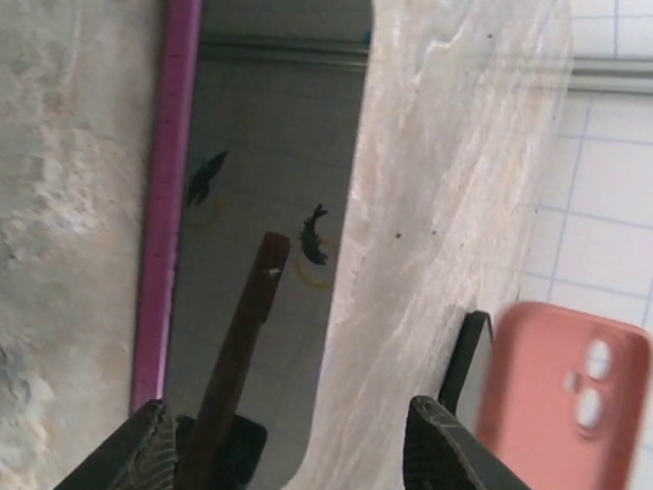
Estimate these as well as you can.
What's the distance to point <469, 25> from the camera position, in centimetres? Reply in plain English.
From the viewpoint of this photo, point <469, 25> is 26.8 centimetres away.
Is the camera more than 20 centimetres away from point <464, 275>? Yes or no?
Yes
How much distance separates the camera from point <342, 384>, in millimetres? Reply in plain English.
The depth of point <342, 384> is 217 millimetres.
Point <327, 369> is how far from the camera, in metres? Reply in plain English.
From the viewpoint of this photo, point <327, 369> is 0.203 metres away.
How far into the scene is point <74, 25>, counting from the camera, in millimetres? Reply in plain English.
Point <74, 25> lies at roughly 87 millimetres from the camera.
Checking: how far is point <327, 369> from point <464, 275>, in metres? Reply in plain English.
Going straight from point <327, 369> to point <464, 275> covers 0.178 metres.
